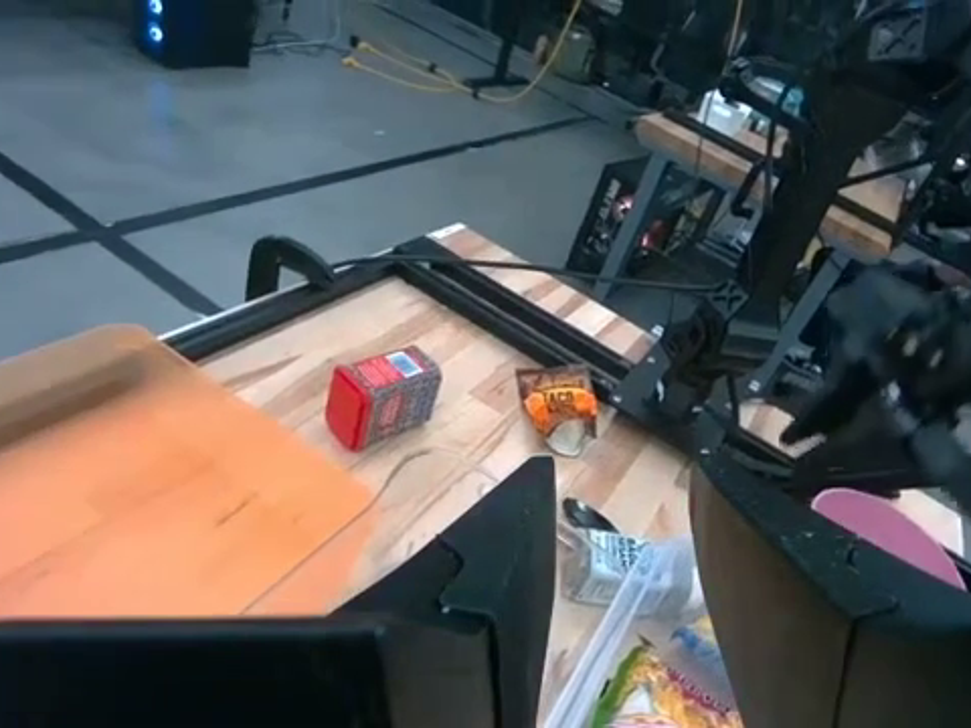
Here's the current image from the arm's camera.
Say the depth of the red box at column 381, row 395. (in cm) Close to 53.0 cm.
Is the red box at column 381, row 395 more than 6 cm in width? Yep.
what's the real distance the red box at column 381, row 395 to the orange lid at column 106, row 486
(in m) Straight line: 0.197 m.
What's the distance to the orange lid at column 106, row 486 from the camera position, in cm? About 45.2 cm from the camera.
